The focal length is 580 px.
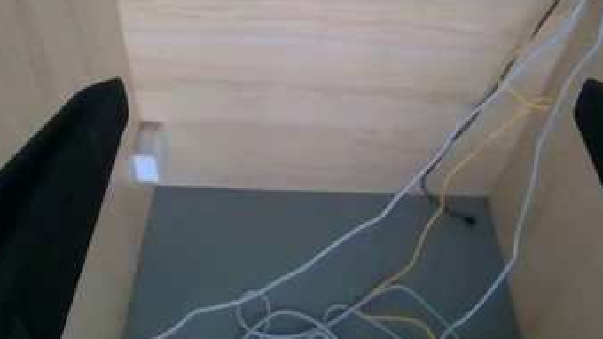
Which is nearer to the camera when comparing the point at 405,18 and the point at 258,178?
the point at 405,18

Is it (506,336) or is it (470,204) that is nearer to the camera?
(506,336)

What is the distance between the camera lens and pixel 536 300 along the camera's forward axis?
42.91 inches

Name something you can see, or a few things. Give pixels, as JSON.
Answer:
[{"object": "cables", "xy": [350, 323]}]

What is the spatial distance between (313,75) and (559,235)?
493 mm

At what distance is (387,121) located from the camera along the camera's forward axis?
112.6 cm

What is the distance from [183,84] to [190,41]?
0.099 meters

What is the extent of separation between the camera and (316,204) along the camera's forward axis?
1.282 metres

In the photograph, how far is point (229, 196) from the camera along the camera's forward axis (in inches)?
50.67

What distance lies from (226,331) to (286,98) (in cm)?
43.5

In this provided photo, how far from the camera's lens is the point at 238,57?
3.292ft

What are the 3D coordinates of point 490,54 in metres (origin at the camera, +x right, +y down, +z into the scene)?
(0.320, -0.193, 0.998)

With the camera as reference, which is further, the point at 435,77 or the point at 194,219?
the point at 194,219

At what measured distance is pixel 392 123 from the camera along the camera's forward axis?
113.0 cm

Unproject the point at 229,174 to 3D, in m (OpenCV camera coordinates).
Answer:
(-0.144, 0.011, 1.252)

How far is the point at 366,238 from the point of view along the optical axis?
1242 mm

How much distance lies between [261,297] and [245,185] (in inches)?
9.43

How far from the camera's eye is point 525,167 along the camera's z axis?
1.128 meters
